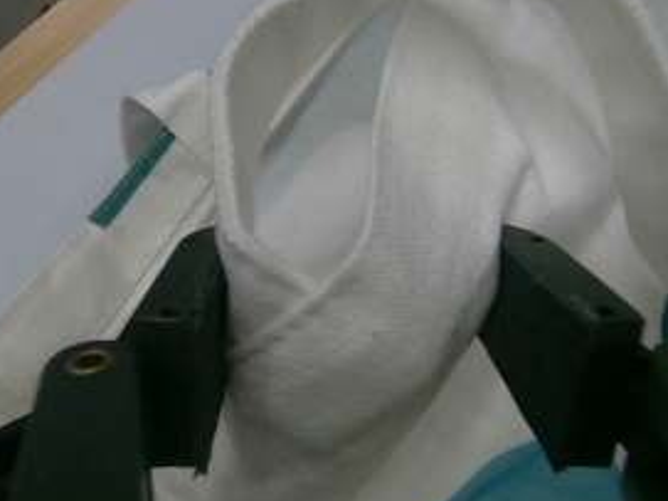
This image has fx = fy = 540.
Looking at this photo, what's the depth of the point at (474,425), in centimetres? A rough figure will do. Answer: It's roughly 21 cm from the lens.
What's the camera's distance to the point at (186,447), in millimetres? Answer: Close to 75 mm.
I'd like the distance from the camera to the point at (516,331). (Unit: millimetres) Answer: Around 91 mm.
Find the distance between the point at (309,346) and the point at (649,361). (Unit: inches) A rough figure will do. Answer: It comes to 2 in.
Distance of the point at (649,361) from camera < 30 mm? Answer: no
